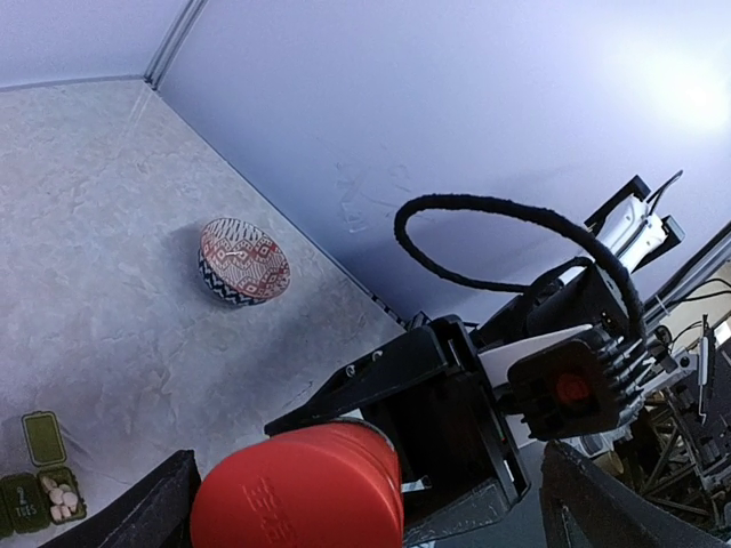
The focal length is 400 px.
Prompt: is the point at (x=194, y=271) more distant from the lens than the point at (x=368, y=46)
Format: JSON
Response: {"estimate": false}

Prompt: Find how much deeper the point at (x=457, y=89) is than the point at (x=257, y=324) in this image. [inches] Roughly is fine. Format: JSON
Response: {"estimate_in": 5}

Prompt: Camera distance of the point at (x=443, y=526), in inches? Roughly is fine. Format: JSON
Response: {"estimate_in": 5}

Prompt: Nearer to camera: the point at (x=262, y=311), or the point at (x=73, y=236)? Format: JSON
Response: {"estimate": "point at (x=73, y=236)"}

